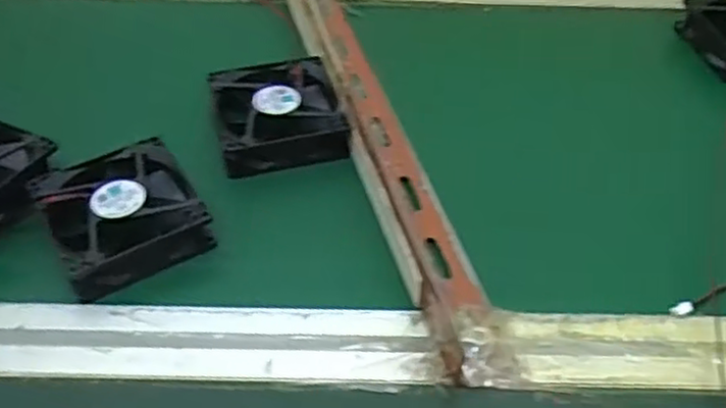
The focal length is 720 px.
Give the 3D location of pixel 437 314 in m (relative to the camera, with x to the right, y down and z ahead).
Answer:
(0.039, 0.057, 0.376)

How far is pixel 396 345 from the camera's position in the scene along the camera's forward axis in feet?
1.214

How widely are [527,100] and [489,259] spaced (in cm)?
13.4

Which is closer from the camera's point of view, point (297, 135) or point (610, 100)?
point (297, 135)

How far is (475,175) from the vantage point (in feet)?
1.906

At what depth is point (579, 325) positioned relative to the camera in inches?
14.95

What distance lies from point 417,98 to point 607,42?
159mm

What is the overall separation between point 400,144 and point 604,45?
222mm

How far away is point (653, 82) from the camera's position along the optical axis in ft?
1.865

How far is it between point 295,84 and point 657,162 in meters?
0.289

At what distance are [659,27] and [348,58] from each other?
25.1cm

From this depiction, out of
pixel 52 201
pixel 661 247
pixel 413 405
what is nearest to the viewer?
pixel 413 405

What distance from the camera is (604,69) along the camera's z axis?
0.580m

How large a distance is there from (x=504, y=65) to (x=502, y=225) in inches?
5.16

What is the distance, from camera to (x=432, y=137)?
58.1 centimetres

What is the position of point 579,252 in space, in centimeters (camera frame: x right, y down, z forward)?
(16.9, 3.8, 56.5)

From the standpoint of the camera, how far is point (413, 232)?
1.365 feet

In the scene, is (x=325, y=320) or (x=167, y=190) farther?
(x=167, y=190)

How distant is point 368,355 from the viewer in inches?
14.40

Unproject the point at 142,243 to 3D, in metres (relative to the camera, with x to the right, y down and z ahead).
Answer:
(-0.119, 0.021, 0.390)

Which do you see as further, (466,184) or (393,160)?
(466,184)

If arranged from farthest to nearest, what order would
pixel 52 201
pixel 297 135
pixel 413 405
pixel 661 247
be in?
1. pixel 661 247
2. pixel 297 135
3. pixel 52 201
4. pixel 413 405

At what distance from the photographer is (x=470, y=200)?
577 millimetres
